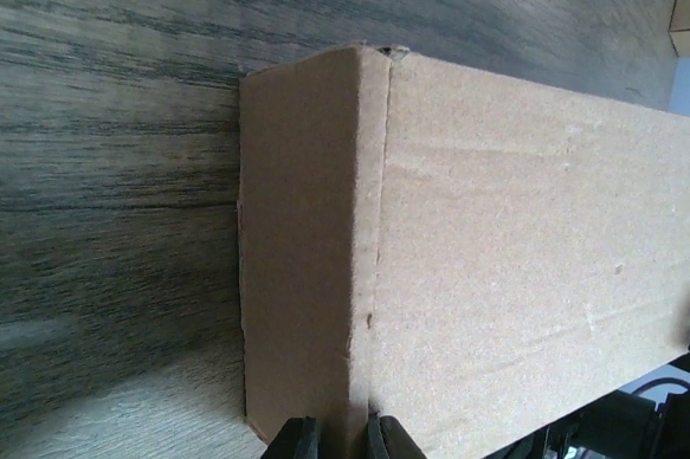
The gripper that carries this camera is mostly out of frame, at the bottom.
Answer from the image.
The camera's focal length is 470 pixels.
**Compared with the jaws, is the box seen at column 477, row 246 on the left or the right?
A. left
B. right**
B

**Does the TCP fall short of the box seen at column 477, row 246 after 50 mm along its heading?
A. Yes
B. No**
B

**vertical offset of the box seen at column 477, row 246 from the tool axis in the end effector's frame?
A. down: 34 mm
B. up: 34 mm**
B

